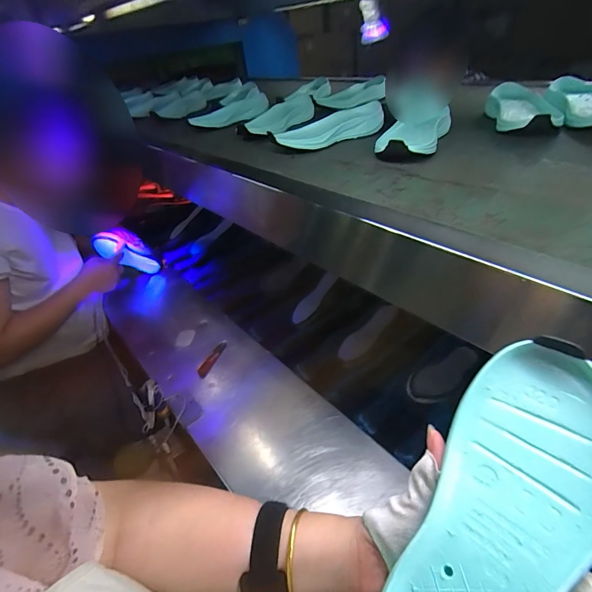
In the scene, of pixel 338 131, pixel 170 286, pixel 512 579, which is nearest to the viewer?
pixel 512 579

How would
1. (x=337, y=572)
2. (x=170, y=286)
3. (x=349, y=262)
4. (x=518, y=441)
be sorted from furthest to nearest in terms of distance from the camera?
(x=170, y=286) → (x=349, y=262) → (x=337, y=572) → (x=518, y=441)

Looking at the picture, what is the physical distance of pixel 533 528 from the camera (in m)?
0.209

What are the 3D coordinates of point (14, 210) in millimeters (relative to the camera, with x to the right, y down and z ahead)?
(-648, -197, 838)

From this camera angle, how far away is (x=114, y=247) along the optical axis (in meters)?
1.039

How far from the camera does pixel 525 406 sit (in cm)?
23.3

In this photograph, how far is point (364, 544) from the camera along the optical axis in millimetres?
255

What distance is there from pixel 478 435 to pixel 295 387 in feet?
1.720

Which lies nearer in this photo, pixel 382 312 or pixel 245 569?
pixel 245 569

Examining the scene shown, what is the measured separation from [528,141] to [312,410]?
0.569 meters

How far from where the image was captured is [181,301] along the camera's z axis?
1.071 meters

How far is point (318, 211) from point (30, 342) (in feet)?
2.720

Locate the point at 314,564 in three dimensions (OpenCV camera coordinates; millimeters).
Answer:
(14, 193, 261)

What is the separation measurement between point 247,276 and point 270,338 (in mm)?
328

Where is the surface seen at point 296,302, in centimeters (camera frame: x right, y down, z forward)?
(0.2, 2.0, 103.2)

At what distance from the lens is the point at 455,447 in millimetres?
244

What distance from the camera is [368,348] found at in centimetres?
84.0

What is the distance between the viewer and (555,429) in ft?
0.727

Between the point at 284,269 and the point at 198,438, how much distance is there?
594 mm

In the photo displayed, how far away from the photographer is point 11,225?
2.772ft

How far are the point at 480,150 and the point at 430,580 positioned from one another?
0.546 m

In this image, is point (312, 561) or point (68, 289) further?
point (68, 289)

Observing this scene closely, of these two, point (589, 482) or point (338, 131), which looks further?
point (338, 131)
